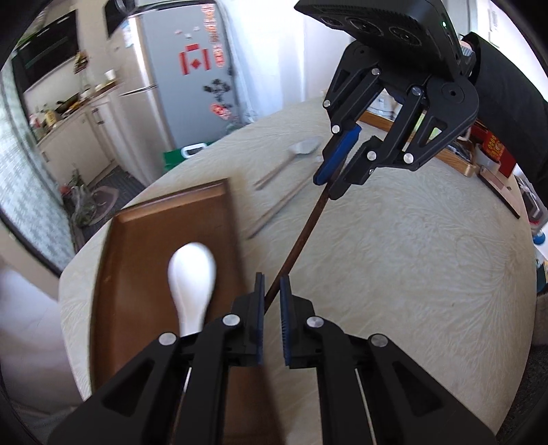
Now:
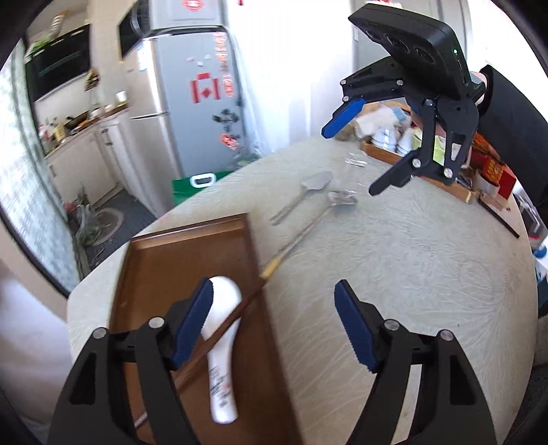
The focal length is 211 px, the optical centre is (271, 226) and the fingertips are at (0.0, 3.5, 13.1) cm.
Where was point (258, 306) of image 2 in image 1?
[236, 275]
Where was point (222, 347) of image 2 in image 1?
[194, 318]
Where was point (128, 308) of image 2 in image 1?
[113, 283]
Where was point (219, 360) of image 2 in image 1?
[190, 330]
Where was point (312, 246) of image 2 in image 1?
[296, 211]
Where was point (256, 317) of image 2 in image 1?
[233, 285]
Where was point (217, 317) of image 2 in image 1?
[189, 285]
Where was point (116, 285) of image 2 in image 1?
[100, 260]
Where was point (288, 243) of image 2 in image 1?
[271, 209]
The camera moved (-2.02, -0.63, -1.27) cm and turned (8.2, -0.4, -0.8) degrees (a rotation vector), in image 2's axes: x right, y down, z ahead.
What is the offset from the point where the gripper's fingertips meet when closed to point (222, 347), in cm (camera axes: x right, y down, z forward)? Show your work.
Same point in image 1: (194, 318)
Lens distortion: too large to triangulate
Estimated depth ~ 15.2 cm
Right of the camera ~ -4.1 cm
Down from the camera ~ 10.2 cm
Offset = (right, down, depth) - fingertips = (-4.1, 10.2, 15.2) - (0.0, 3.5, 13.1) = (-4.1, 6.7, 2.1) cm
Between the fingers? no
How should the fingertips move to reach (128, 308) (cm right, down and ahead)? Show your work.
Same point in image 1: (113, 283)
Lens distortion: too large to triangulate
Estimated depth ~ 18.8 cm
Right of the camera ~ -16.7 cm
Down from the camera ~ 9.5 cm
Offset = (right, down, depth) - fingertips = (-16.7, 9.5, 18.8) - (0.0, 3.5, 13.1) = (-16.7, 6.0, 5.7) cm
Between the fingers? no
